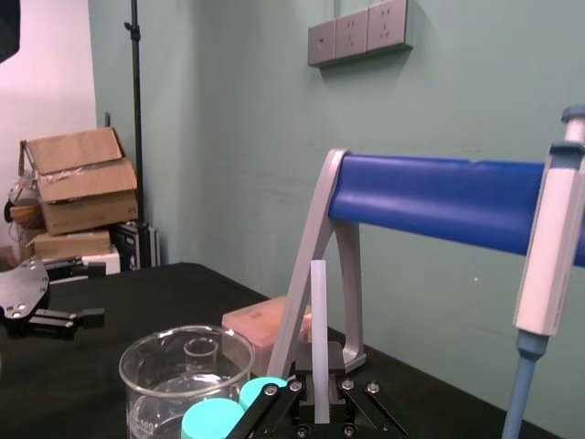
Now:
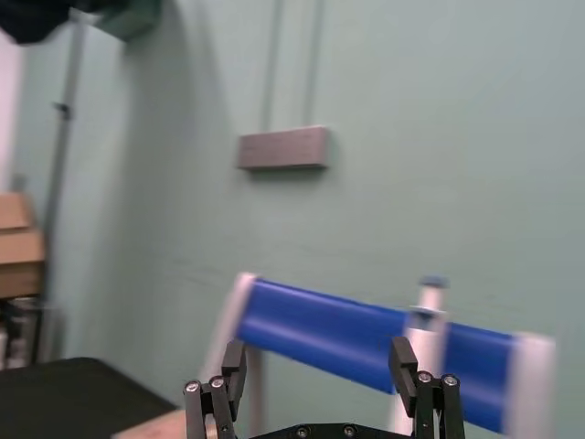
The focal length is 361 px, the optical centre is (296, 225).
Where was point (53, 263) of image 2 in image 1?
[146, 190]
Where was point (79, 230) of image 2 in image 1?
[163, 157]
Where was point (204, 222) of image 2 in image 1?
[279, 131]
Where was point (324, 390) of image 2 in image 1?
[415, 288]
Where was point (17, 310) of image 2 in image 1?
[126, 232]
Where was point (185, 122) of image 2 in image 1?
[248, 25]
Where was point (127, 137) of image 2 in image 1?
[194, 55]
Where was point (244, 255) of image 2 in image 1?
[323, 160]
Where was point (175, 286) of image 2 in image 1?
[257, 199]
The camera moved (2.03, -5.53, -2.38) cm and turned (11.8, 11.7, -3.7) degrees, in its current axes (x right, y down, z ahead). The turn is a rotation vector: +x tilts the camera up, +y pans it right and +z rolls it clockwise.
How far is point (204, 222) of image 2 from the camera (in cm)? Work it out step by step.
In image 1: (279, 131)
Lens distortion: small
Without the rotation = (279, 131) rotated by (-11.8, -11.7, 3.7) degrees = (209, 203)
Parallax in y = 203 - 222 = -19 px
Pixels from centre = 203 - 225 = -22 px
Depth = (focal length * move down - pixels from centre * move ahead) / parallax = (361 * (-5.53) - (-22) * (-2.38)) / (-19) = (-1996.33 - 52.36) / (-19) = -2048.69 / (-19) = 107.8 cm
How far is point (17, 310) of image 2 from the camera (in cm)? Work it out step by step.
In image 1: (126, 232)
Lens distortion: small
Without the rotation = (126, 232) rotated by (-11.8, -11.7, 3.7) degrees = (16, 298)
Parallax in y = 298 - 310 = -12 px
Pixels from centre = 298 - 225 = 73 px
Depth = (focal length * move down - pixels from centre * move ahead) / parallax = (361 * (-5.53) - 73 * (-2.38)) / (-12) = (-1996.33 - (-173.74)) / (-12) = -1822.59 / (-12) = 151.9 cm
